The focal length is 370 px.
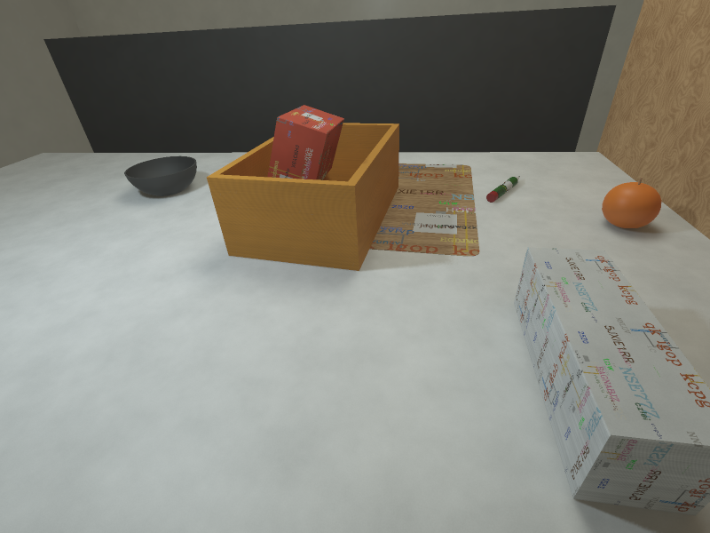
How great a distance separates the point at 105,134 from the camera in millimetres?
1227

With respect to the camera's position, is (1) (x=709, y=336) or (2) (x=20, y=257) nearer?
(1) (x=709, y=336)

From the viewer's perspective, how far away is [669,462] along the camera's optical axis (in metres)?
0.214

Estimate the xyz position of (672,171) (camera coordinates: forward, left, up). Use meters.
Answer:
(0.599, -0.517, 0.155)

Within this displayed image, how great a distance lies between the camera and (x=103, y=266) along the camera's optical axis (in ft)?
1.764

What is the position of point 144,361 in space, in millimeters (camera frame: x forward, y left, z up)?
(378, 217, -97)

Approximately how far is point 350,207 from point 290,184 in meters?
0.078

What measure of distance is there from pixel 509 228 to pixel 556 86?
0.620 metres

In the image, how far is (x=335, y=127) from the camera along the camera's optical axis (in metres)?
0.502

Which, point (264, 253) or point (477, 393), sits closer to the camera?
point (477, 393)

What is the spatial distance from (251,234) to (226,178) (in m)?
0.081

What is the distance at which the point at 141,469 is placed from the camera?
11.19 inches

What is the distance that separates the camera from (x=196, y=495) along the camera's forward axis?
0.267m

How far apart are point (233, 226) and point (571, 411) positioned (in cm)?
43.6

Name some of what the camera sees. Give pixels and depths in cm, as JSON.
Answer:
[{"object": "box", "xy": [304, 144], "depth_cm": 46.8}, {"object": "marker", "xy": [502, 189], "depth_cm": 66.0}, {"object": "bowl", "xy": [162, 169], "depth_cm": 80.7}]

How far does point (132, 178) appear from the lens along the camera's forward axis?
702 mm

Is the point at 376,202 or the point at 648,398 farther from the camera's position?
the point at 376,202

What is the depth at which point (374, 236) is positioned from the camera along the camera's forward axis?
0.567 m
